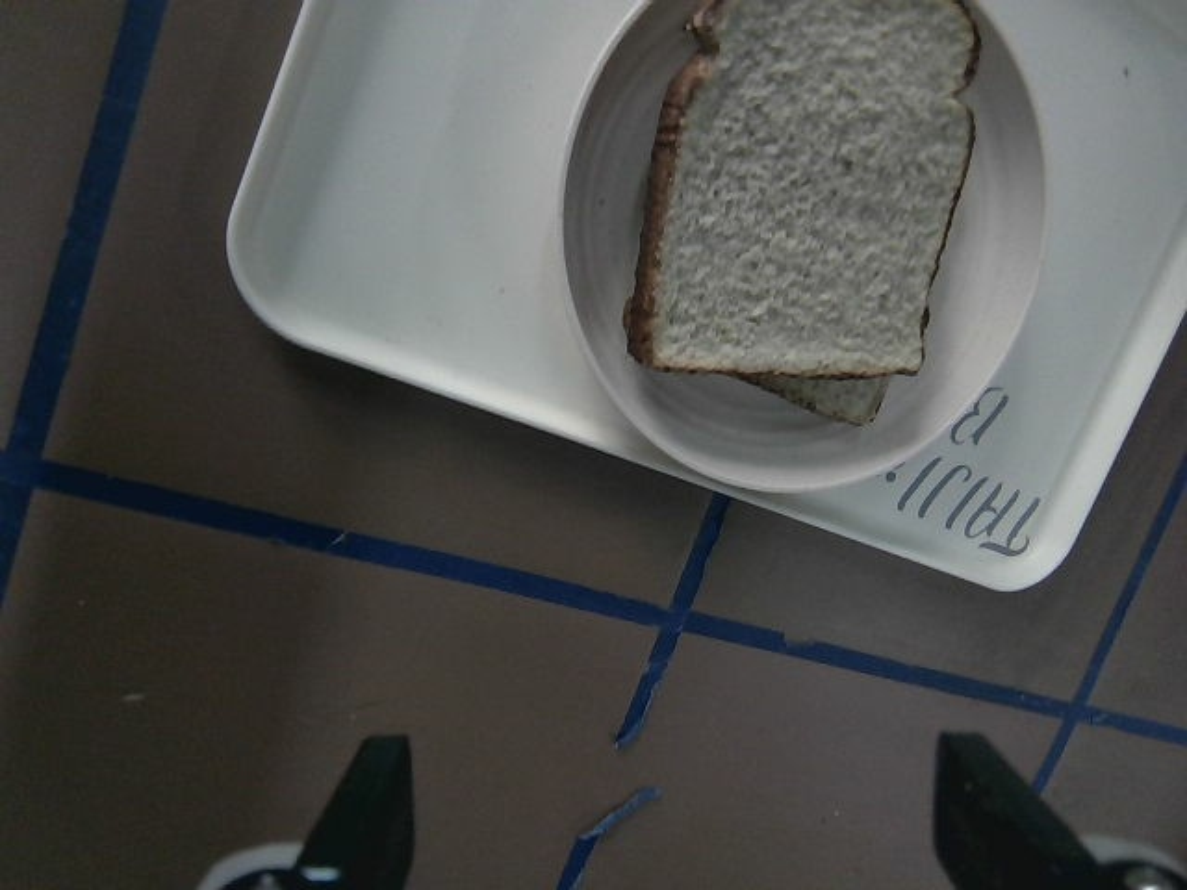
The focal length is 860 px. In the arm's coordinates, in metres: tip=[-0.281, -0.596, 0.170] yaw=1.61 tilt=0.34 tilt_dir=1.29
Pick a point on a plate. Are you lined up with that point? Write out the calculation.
Plate: pixel (735, 434)
Where the gripper would land: (488, 511)
Gap right in the image ≈ 0.099 m
Gap up in the image ≈ 0.022 m
Image right, in the arm's axes = (cos(yaw), sin(yaw)) = (cos(1.61), sin(1.61)) = (-0.039, 0.999)
Image up, in the arm's axes = (-sin(yaw), cos(yaw)) = (-0.999, -0.039)
Move = gap right · image right + gap up · image up = 0.099 · (-0.039, 0.999) + 0.022 · (-0.999, -0.039) = (-0.026, 0.098) m
New position = tip + move = (-0.281, -0.596) + (-0.026, 0.098) = (-0.307, -0.498) m
Length of the move = √((-0.026)² + 0.098²) = 0.101 m
Lined up (within 0.02 m)? 0.101 ≥ 0.02, so no
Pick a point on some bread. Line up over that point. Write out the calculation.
Bread: pixel (813, 138)
Where the gripper would land: (488, 511)
Gap right in the image ≈ 0.101 m
Gap up in the image ≈ 0.126 m
Image right, in the arm's axes = (cos(yaw), sin(yaw)) = (cos(1.61), sin(1.61)) = (-0.039, 0.999)
Image up, in the arm's axes = (-sin(yaw), cos(yaw)) = (-0.999, -0.039)
Move = gap right · image right + gap up · image up = 0.101 · (-0.039, 0.999) + 0.126 · (-0.999, -0.039) = (-0.130, 0.096) m
New position = tip + move = (-0.281, -0.596) + (-0.130, 0.096) = (-0.411, -0.500) m
Length of the move = √((-0.130)² + 0.096²) = 0.162 m
Lined up already (within 0.02 m)? 0.162 ≥ 0.02, so no
